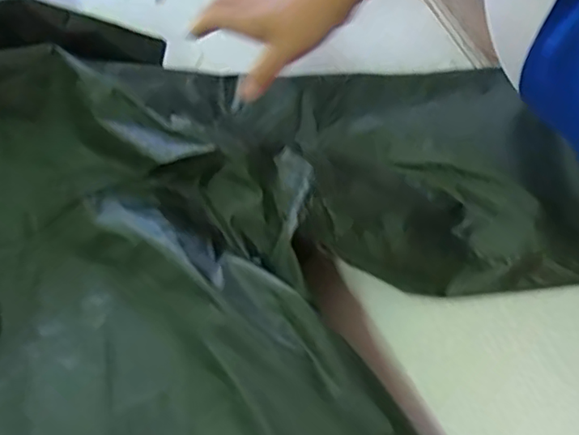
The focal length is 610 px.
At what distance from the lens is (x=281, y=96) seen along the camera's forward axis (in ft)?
1.93

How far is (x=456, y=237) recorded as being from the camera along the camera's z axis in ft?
1.62

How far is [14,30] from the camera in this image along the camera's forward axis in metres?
0.56

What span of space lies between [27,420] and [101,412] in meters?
0.07

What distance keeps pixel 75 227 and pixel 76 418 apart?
17.0 centimetres

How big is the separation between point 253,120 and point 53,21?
0.21 meters

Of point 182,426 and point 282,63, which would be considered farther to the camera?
point 282,63

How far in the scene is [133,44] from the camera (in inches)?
24.27

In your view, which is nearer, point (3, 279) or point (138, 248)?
point (138, 248)

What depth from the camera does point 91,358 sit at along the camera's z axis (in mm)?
484

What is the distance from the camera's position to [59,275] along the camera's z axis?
0.54m

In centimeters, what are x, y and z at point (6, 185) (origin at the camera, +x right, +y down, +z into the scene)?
(-26.0, -3.0, 57.9)

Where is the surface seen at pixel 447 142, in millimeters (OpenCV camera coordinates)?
(138, -65, 518)

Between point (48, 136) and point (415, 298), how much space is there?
37.6 cm

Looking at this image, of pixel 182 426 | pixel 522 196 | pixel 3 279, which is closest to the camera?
pixel 182 426

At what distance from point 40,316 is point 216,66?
0.32 meters

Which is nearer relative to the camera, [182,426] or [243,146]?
[182,426]

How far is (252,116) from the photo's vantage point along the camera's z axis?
0.58 meters

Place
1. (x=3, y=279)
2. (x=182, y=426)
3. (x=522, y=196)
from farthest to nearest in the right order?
(x=3, y=279) → (x=522, y=196) → (x=182, y=426)

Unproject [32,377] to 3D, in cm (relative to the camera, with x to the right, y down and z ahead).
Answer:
(-20.3, 12.8, 50.1)

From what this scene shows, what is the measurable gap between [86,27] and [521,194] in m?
0.44

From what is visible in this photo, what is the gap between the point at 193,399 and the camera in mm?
449

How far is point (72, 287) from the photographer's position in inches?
20.58
